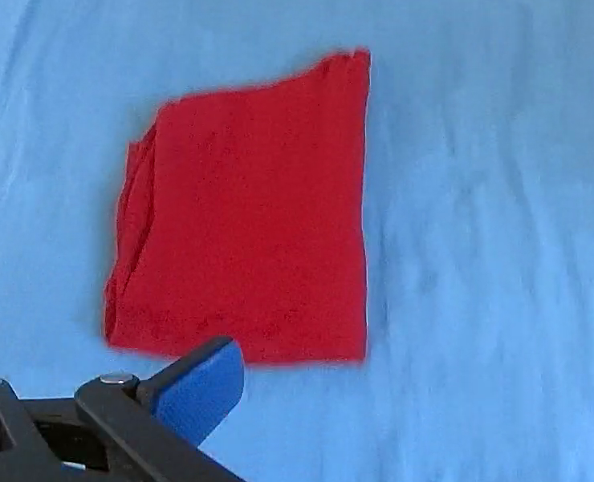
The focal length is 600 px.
Tell me by how much the spot at [400, 159] is farther from the camera than the spot at [497, 394]. Approximately 9.7 cm.
Tell me by how much the spot at [134, 192] is farther from the camera than the spot at [110, 409]. Approximately 47.2 cm.
How far away from the viewer does the spot at [120, 332] sit? Maybe 50.9 cm.
What's the depth of the spot at [499, 226] in this frame? Looks like 50.7 cm.
What's the distance to the spot at [470, 293] from the camera position? Looks like 48.7 cm.
how far the spot at [497, 394] from the spot at [110, 409] I get 42.2 cm.
In the actual world, the spot at [120, 332] is how far from the spot at [499, 226]? They're about 34.8 cm apart.
